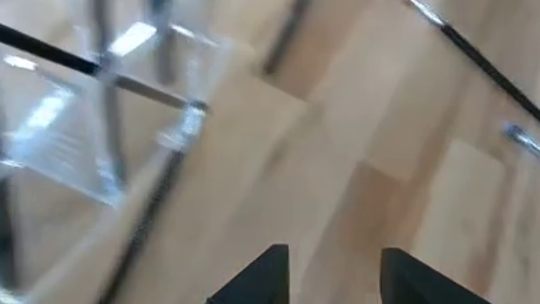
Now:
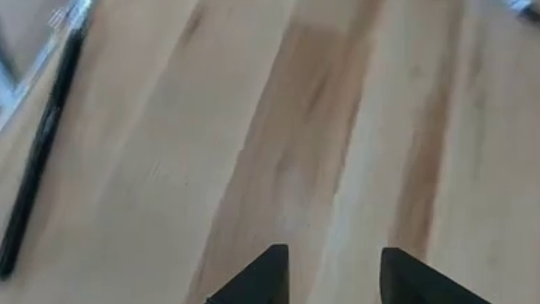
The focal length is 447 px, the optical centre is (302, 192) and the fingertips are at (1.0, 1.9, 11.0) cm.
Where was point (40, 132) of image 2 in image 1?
[131, 235]
